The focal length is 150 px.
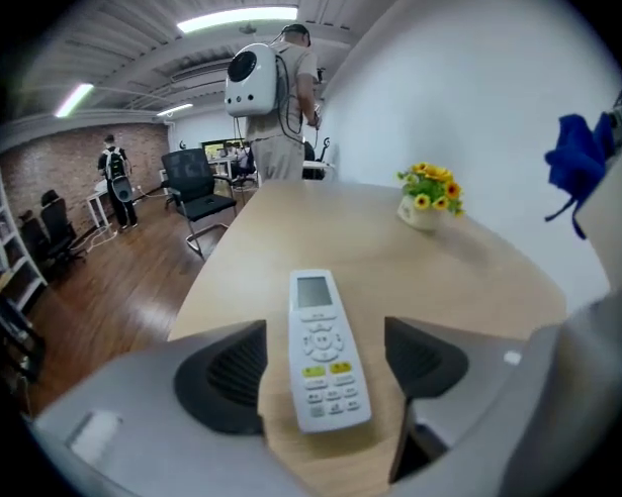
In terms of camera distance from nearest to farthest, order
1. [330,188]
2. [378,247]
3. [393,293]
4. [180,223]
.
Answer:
[393,293] → [378,247] → [330,188] → [180,223]

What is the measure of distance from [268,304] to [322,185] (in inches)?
24.79

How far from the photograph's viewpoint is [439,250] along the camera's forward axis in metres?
0.274

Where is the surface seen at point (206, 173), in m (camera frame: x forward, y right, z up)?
(1.293, -1.064, 0.765)

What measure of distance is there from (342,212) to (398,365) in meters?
0.385

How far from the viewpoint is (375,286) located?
0.641 feet

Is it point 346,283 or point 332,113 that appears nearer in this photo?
point 346,283

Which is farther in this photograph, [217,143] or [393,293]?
[217,143]

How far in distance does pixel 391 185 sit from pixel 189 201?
6.273 ft

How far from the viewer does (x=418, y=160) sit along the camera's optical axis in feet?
2.797

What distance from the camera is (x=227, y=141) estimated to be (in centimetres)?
374.1

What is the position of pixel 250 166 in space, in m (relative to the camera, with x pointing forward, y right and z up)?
(3.083, -1.381, 1.862)

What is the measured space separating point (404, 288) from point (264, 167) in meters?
1.053

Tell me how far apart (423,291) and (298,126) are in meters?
1.034

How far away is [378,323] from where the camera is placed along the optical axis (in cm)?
15.0

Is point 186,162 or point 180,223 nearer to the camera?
point 186,162

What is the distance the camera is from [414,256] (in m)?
0.255

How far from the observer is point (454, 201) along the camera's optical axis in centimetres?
26.2

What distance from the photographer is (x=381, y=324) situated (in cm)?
14.9

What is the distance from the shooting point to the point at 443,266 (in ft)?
0.756

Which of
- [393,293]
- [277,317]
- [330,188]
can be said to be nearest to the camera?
[277,317]

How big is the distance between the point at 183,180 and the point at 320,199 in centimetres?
143.6

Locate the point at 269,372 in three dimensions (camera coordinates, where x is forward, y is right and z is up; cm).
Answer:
(11.0, -3.7, -10.8)
